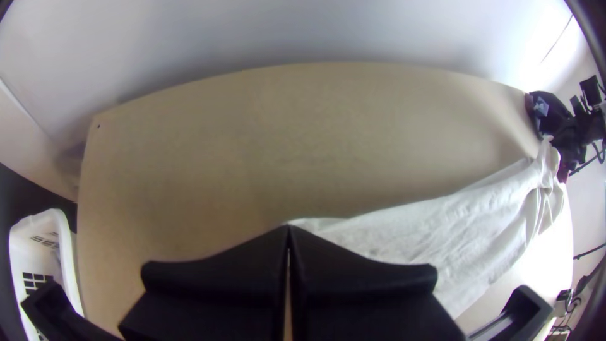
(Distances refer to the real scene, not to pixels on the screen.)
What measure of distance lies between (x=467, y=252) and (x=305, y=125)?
24.7cm

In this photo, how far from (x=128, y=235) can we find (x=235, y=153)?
14.9cm

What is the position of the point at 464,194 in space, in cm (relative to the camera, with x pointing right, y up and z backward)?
(22.1, -2.5, -20.6)

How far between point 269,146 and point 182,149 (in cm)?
9.6

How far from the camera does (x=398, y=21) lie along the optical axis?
1.019 ft

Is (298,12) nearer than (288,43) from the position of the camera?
Yes

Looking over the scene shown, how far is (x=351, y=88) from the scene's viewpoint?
25.4cm

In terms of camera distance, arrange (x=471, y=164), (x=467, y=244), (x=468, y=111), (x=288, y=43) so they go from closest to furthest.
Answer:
(x=467, y=244) < (x=471, y=164) < (x=468, y=111) < (x=288, y=43)

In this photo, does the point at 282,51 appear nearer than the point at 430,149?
No

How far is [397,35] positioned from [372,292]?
1.613 feet

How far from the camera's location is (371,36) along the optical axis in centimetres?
35.1

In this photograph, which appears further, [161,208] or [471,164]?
[471,164]

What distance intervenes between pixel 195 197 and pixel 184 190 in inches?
0.61

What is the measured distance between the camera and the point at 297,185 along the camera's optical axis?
0.206 m

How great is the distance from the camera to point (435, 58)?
0.408 m

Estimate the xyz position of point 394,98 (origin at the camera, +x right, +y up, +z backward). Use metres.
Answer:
(0.144, 0.103, -0.254)

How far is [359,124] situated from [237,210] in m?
0.162

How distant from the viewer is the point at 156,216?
0.189 m

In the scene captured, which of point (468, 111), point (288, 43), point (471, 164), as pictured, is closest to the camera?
point (471, 164)

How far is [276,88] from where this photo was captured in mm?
248

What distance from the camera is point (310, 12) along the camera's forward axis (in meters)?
0.289

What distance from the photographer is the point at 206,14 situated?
251mm

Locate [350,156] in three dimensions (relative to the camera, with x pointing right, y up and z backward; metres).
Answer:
(0.065, 0.019, -0.220)
